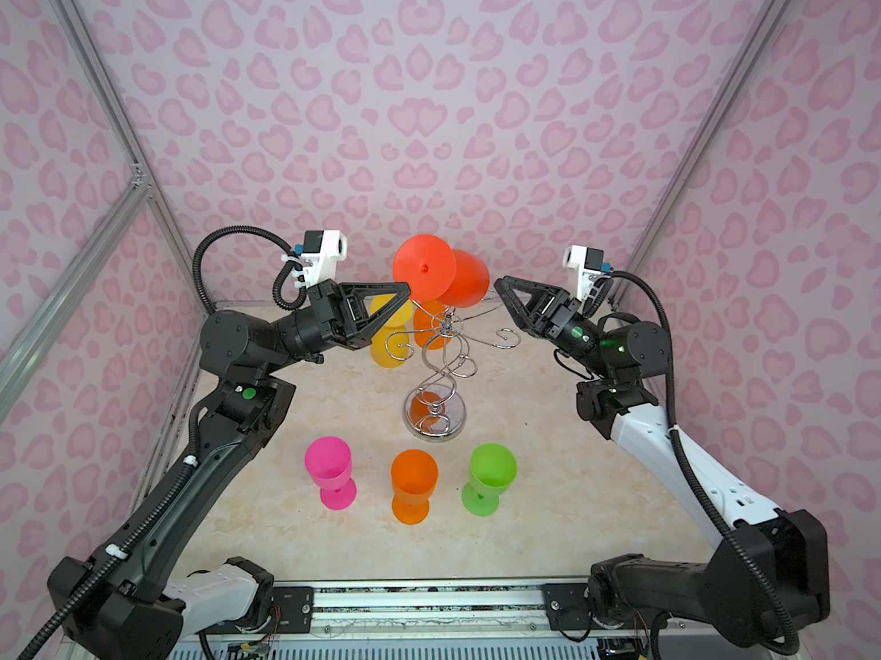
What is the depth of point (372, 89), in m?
0.846
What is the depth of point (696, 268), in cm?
96.3
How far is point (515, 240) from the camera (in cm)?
111.6
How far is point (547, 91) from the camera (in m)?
0.849
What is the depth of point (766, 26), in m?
0.733
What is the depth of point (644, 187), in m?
0.999
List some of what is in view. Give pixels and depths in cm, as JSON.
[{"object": "green wine glass", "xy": [494, 470], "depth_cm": 80.7}, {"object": "pink wine glass", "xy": [328, 460], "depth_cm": 79.2}]
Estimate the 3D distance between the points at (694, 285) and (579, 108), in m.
0.471
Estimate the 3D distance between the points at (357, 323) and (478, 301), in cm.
21.9
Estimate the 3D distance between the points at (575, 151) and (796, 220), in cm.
41.2
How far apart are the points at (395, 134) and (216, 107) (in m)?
0.365
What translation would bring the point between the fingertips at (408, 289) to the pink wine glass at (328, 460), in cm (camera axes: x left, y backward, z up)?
13.5, -30.0, -28.2
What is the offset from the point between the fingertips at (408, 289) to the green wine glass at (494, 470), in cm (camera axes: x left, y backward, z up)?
-17.5, -31.5, -30.4
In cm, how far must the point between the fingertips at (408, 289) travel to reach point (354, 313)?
6.7
